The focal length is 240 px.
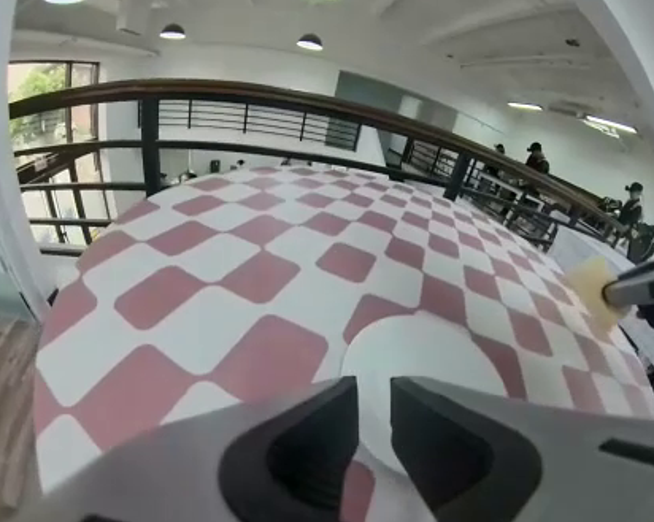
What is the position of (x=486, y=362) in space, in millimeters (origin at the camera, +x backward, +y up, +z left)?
(-195, -105, -157)

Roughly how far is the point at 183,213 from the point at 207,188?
0.120 m

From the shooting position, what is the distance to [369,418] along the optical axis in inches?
6.13

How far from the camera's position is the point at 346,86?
5221mm

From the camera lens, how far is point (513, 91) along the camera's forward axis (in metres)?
4.311

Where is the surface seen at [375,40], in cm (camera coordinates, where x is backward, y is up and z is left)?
(-428.7, 511.8, -88.2)

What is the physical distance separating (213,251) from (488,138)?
799.1 cm

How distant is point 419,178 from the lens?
1010mm

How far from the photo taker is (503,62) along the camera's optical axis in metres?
3.343

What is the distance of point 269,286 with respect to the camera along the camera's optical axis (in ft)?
0.858

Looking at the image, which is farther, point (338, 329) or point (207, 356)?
point (338, 329)

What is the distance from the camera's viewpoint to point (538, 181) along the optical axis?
1011 mm

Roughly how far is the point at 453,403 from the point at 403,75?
22.607ft

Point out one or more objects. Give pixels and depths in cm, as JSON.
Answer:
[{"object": "plate", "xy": [427, 356], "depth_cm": 20.1}]

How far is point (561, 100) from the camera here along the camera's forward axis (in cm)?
326.2

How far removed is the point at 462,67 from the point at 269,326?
24.507ft

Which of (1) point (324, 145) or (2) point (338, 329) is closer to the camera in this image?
(2) point (338, 329)

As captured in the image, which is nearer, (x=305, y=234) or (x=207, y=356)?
(x=207, y=356)
